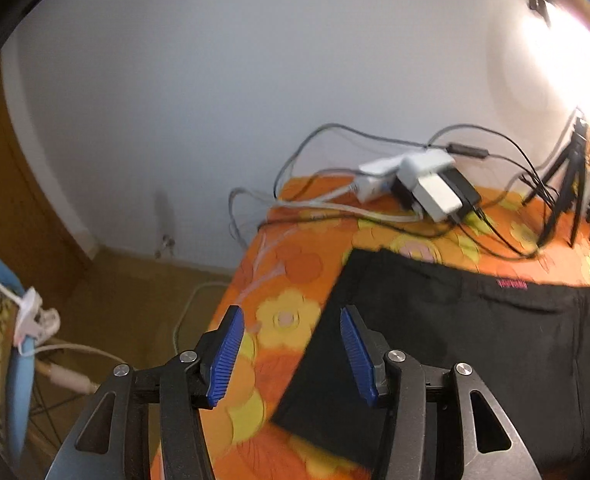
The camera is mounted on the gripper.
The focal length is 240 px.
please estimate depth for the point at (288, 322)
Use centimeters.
22.0
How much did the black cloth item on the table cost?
Can't tell from the photo.
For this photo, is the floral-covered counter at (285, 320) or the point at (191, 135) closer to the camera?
floral-covered counter at (285, 320)
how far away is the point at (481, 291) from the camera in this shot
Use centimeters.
18.5
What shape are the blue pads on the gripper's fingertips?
The blue pads are long and narrow, roughly rectangular.
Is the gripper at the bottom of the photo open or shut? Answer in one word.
Open
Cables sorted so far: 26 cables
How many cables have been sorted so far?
26 cables
